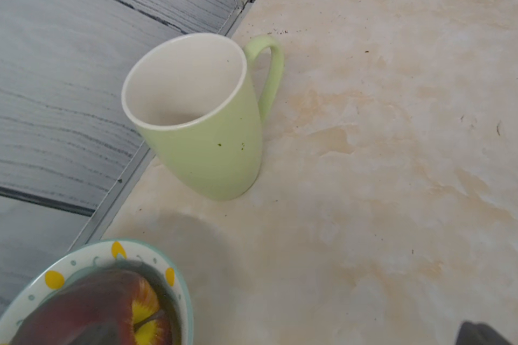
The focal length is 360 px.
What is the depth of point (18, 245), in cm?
30.6
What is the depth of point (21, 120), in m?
0.294
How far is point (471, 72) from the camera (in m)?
0.318
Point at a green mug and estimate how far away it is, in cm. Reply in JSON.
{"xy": [196, 75], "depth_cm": 25.5}
